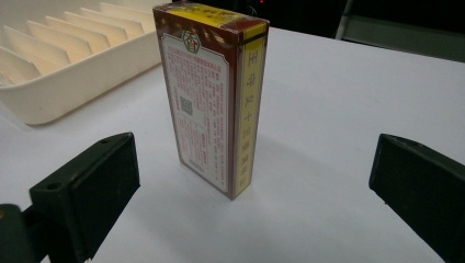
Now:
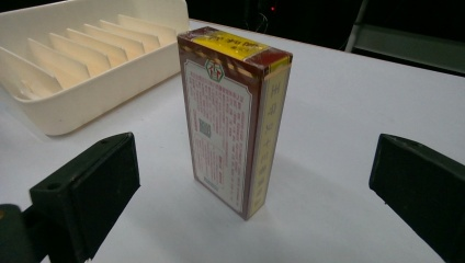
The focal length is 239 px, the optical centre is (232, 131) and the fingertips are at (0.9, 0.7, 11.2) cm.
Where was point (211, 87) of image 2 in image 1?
[189, 61]
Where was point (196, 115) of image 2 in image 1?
[177, 93]
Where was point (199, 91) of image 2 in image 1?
[178, 66]
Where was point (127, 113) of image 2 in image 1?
[112, 101]
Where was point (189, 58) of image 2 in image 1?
[166, 32]
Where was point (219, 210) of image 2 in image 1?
[205, 192]
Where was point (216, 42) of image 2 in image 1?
[192, 12]
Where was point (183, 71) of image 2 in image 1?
[161, 47]
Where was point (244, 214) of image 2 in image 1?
[229, 193]
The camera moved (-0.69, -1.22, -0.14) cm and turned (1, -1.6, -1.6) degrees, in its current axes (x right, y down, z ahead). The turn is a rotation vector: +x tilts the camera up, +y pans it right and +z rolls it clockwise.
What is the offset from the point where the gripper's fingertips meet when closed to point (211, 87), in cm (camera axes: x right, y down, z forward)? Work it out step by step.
Same point in image 1: (189, 61)
Lens distortion: small
Corrected for the turn = (189, 61) rotated by (-1, 1.6, 1.6) degrees = (198, 65)
Parallax in y = 65 - 87 = -22 px
Pixels from centre = 65 - 131 = -66 px
Depth = (focal length · move down - pixels from centre · move ahead) / parallax = (239 · (-1.22) - (-66) · (-0.14)) / (-22) = (-291.58 - 9.24) / (-22) = -300.82 / (-22) = 13.7 cm
Right of the camera = (x - centre x) · depth / focal length = (211 - 232) · 13.7 / 239 = -1.2 cm
Down from the camera = (y - centre y) · depth / focal length = (87 - 131) · 13.7 / 239 = -2.5 cm
Offset = (right, down, depth) - fingertips = (-1.2, -2.5, 13.7) - (0.9, 0.7, 11.2) = (-2.1, -3.2, 2.5) cm
Would the fingertips close on that exact spot? no
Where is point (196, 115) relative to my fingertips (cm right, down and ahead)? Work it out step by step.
Same point in image 1: (177, 93)
Lens distortion: small
Corrected for the turn = (177, 93) rotated by (-1, 1.6, 1.6) degrees = (185, 96)
Parallax in y = 96 - 115 = -19 px
Pixels from centre = 96 - 131 = -35 px
Depth = (focal length · move down - pixels from centre · move ahead) / parallax = (239 · (-1.22) - (-35) · (-0.14)) / (-19) = (-291.58 - 4.9) / (-19) = -296.48 / (-19) = 15.6 cm
Right of the camera = (x - centre x) · depth / focal length = (196 - 232) · 15.6 / 239 = -2.3 cm
Down from the camera = (y - centre y) · depth / focal length = (115 - 131) · 15.6 / 239 = -1.0 cm
Offset = (right, down, depth) - fingertips = (-2.3, -1.0, 15.6) - (0.9, 0.7, 11.2) = (-3.2, -1.7, 4.4) cm
Would the fingertips close on that exact spot? no
